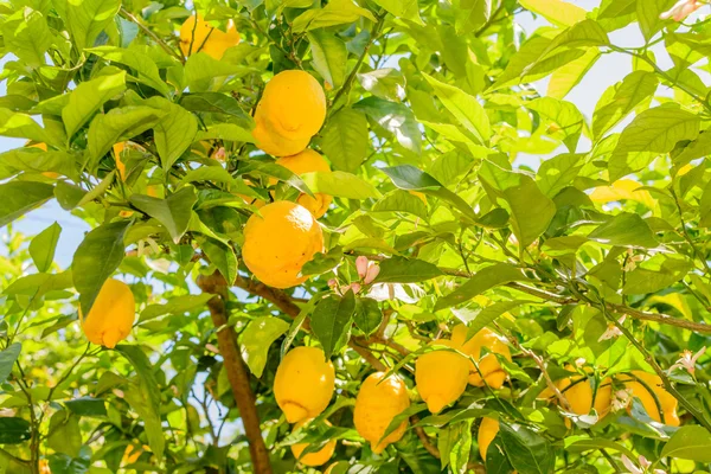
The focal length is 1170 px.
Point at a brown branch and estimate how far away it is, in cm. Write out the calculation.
Location: (295, 311)
Opposite edges: (237, 276), (386, 367)
Apparent size = √((386 − 237)² + (367 − 276)²) = 175 px
Real size ≈ 20.1 cm
Depth = focal length × real size / apparent size = 1170 × 20.1 / 175 = 134.4 cm
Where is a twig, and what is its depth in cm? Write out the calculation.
Location: (360, 58)
Opposite edges: (334, 103), (385, 13)
Apparent size = √((385 − 334)² + (103 − 13)²) = 103 px
Real size ≈ 10.6 cm
Depth = focal length × real size / apparent size = 1170 × 10.6 / 103 = 120.4 cm
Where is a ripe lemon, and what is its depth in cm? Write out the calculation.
Location: (281, 243)
Opposite edges: (266, 283), (296, 204)
Apparent size = √((296 − 266)² + (283 − 204)²) = 85 px
Real size ≈ 7.2 cm
Depth = focal length × real size / apparent size = 1170 × 7.2 / 85 = 99.1 cm
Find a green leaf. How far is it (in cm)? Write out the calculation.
Location: (145, 397)
Opposite edges: (132, 346), (160, 461)
Apparent size = √((160 − 132)² + (461 − 346)²) = 118 px
Real size ≈ 12.8 cm
Depth = focal length × real size / apparent size = 1170 × 12.8 / 118 = 126.9 cm
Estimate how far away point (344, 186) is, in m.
1.007
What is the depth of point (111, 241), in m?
0.907
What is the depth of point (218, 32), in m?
1.228
